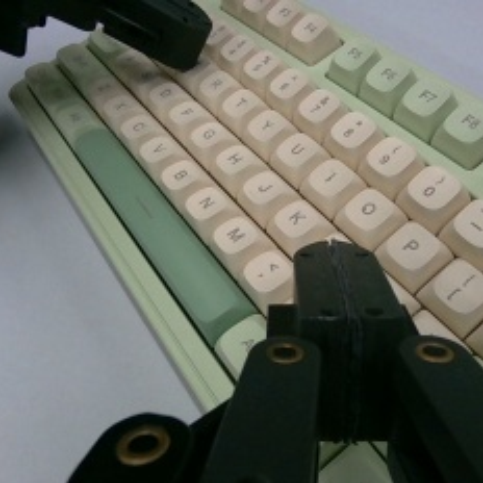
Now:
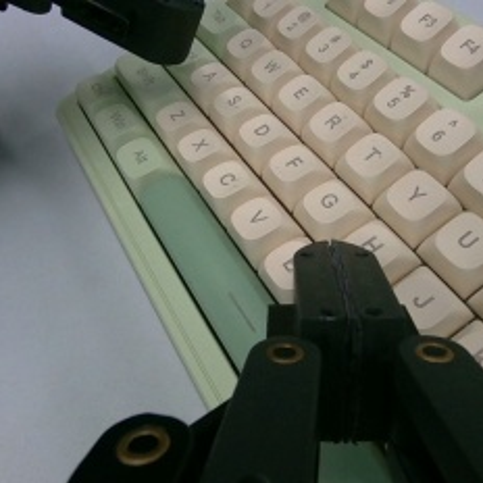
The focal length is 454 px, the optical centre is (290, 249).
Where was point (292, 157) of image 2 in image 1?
[185, 109]
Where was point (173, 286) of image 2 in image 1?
[97, 201]
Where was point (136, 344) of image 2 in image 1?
[73, 257]
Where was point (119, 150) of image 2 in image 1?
[58, 114]
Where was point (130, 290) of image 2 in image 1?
[69, 221]
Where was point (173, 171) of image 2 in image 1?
[99, 126]
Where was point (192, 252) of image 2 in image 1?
[110, 176]
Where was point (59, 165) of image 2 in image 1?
[13, 138]
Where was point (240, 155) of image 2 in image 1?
[150, 112]
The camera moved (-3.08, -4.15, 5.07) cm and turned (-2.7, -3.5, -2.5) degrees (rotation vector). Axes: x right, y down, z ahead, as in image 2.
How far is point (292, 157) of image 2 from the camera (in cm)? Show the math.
Same point in image 1: (185, 109)
Lens distortion: small
Corrected for the turn = (185, 109) rotated by (2.7, 3.5, 2.5) degrees = (219, 83)
Shift in y = 83 − 157 = -74 px
Pixels from centre = 83 − 249 = -166 px
Depth = (focal length × move down − pixels from centre × move ahead) / shift = (454 × (-4.15) − (-166) × 5.07) / (-74) = (-1884.1 − (-841.62)) / (-74) = -1042.48 / (-74) = 14.1 cm
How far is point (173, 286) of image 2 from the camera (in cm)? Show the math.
Same point in image 1: (97, 201)
Lens distortion: small
Corrected for the turn = (97, 201) rotated by (2.7, 3.5, 2.5) degrees = (131, 173)
Shift in y = 173 − 286 = -113 px
Pixels from centre = 173 − 249 = -76 px
Depth = (focal length × move down − pixels from centre × move ahead) / shift = (454 × (-4.15) − (-76) × 5.07) / (-113) = (-1884.1 − (-385.32)) / (-113) = -1498.78 / (-113) = 13.3 cm
